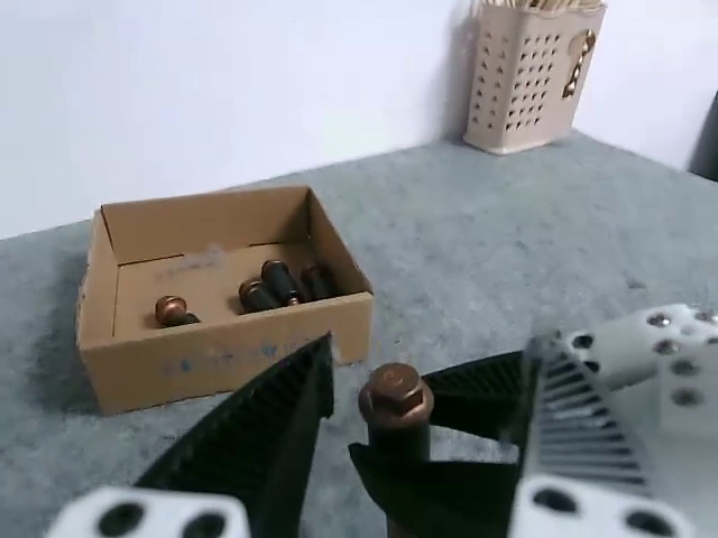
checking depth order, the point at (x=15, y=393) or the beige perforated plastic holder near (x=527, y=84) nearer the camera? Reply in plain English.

The point at (x=15, y=393), by the look of it.

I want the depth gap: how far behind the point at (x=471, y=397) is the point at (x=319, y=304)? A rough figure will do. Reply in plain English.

About 143mm.

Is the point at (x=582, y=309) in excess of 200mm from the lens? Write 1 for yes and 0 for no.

1

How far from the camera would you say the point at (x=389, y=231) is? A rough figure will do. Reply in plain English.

Maybe 433mm.

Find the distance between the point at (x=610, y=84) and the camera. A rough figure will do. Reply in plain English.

Maybe 840mm.

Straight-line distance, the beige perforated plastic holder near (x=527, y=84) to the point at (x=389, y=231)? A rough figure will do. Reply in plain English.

Straight line: 301mm.

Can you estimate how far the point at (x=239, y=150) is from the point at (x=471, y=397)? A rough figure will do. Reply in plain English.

~431mm

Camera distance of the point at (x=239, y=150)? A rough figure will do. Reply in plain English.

The camera is 513mm from the point at (x=239, y=150).

